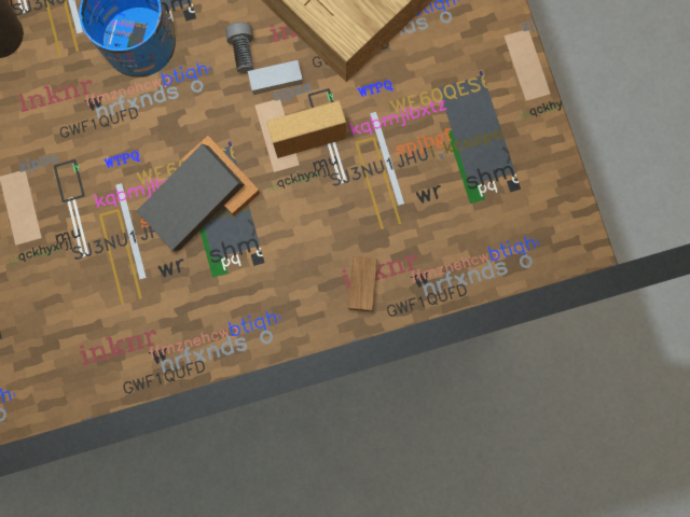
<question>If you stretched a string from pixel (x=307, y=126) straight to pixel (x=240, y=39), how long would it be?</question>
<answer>5.7 in.</answer>
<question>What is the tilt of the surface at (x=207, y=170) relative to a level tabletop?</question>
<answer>14 degrees.</answer>
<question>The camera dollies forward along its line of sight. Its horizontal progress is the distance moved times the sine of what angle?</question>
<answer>8 degrees.</answer>
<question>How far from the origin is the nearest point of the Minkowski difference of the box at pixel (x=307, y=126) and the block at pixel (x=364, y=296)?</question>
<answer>5.3 in.</answer>
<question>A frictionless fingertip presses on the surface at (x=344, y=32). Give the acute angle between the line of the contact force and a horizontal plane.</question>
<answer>90 degrees.</answer>
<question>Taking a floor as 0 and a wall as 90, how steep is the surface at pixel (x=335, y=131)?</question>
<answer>90 degrees.</answer>
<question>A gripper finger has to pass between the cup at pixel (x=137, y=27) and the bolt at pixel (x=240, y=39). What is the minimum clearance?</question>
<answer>2.4 in.</answer>
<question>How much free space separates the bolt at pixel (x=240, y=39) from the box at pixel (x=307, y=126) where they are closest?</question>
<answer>3.2 in.</answer>
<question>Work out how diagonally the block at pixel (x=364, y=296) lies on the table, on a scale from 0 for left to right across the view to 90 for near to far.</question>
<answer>84 degrees.</answer>
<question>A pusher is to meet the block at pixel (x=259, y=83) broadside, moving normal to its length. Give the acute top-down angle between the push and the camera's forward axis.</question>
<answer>13 degrees.</answer>
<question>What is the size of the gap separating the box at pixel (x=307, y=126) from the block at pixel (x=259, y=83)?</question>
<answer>2.1 in.</answer>
